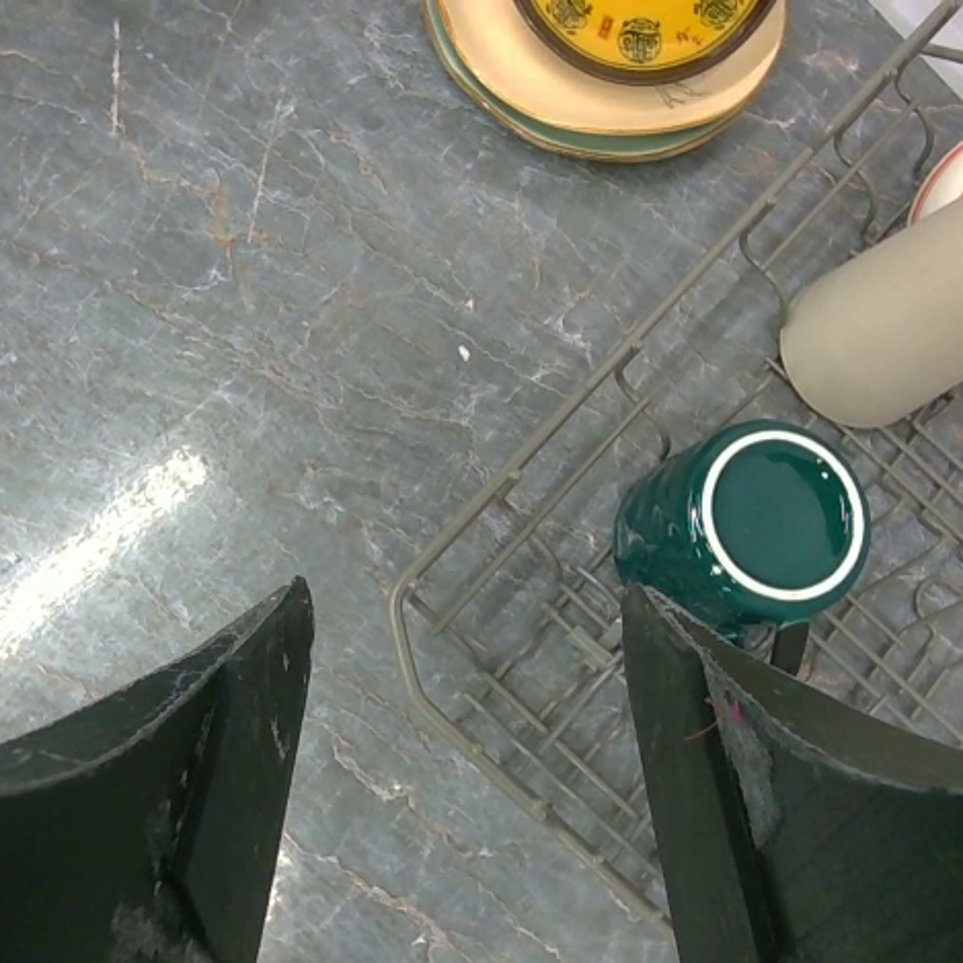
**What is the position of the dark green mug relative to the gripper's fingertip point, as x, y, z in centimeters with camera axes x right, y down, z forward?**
10.8, -0.7, 16.6

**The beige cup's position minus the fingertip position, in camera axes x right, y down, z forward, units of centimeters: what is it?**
19.1, -9.9, 18.4

